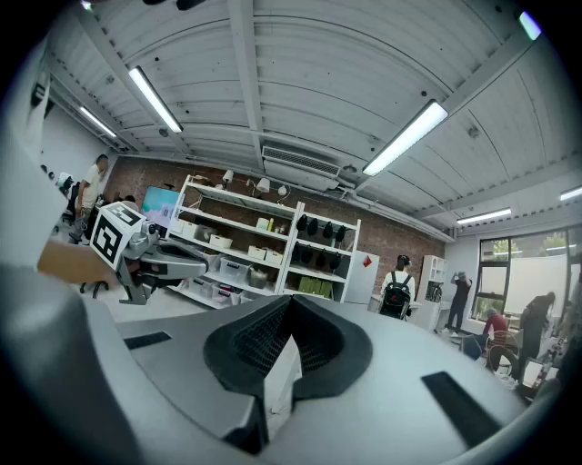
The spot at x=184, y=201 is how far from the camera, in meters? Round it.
about 2.24 m
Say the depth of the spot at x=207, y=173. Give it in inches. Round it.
about 111 in
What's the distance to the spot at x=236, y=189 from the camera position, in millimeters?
about 2812 mm
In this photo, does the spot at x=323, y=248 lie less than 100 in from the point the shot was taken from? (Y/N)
Y
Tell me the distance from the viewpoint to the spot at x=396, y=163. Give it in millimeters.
about 1769 mm
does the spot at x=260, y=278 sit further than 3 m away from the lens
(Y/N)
N
